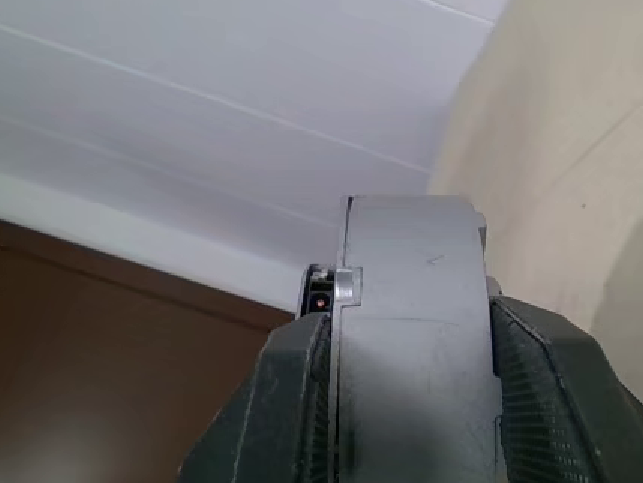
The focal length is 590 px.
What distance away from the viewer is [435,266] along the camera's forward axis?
102 millimetres

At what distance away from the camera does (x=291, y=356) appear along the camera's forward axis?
80 millimetres

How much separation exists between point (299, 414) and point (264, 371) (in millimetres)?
11

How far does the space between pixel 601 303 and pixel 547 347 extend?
0.161 m

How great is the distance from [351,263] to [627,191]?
17.3 cm

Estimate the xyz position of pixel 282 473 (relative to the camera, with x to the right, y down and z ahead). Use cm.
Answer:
(-0.4, 2.4, 6.1)

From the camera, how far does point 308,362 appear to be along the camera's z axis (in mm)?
79

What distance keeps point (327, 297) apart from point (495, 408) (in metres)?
0.039

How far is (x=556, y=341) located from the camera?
0.075m

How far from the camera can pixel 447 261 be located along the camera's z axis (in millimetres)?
103

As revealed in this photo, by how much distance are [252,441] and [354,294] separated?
0.038 m

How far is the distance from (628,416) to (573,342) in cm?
1.4

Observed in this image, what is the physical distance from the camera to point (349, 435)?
8.7 centimetres

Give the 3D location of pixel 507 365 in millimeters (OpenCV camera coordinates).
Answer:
(28, 19, 87)

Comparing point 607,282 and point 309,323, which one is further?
point 607,282

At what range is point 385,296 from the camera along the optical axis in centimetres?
9.7

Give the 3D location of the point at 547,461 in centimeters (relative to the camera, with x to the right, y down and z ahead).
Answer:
(2.7, 2.7, 6.8)

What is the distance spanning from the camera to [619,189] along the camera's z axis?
0.782 feet

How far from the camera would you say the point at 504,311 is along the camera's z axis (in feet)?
0.302
